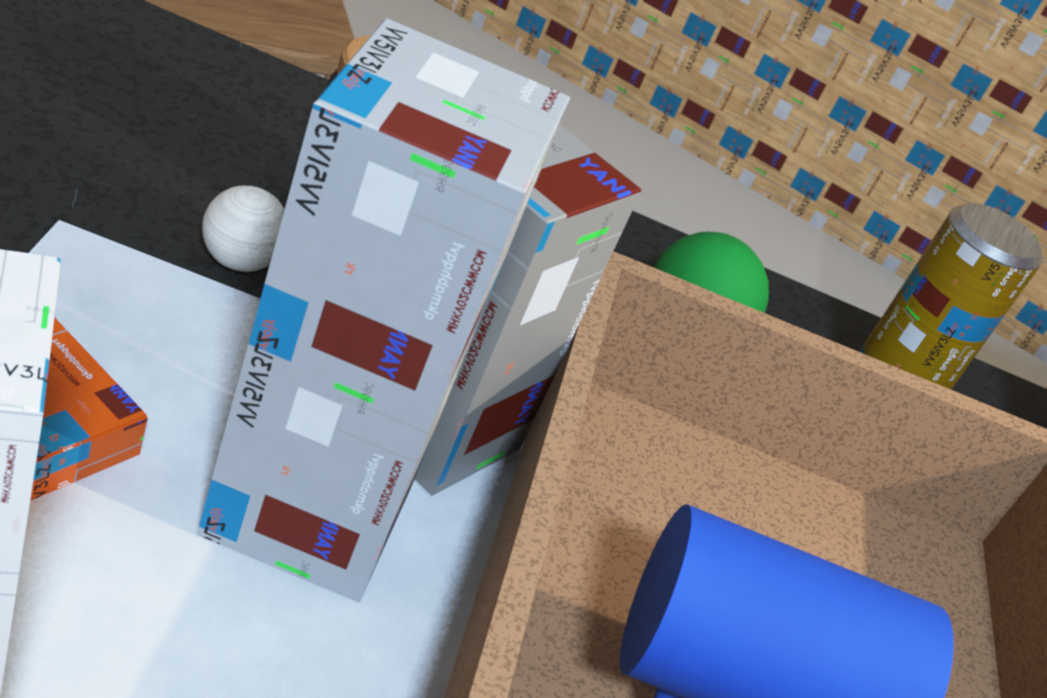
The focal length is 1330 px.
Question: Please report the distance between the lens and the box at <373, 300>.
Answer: 18 inches

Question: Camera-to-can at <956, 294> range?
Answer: 27 inches

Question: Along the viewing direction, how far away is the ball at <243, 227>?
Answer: 25 inches

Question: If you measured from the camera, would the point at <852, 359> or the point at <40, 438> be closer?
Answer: the point at <40, 438>

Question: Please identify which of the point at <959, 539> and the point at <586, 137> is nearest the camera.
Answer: the point at <959, 539>

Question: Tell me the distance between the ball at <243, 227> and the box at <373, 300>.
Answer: 8 inches

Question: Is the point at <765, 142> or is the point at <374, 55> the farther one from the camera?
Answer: the point at <765, 142>

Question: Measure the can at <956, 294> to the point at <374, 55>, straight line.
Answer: 15 inches

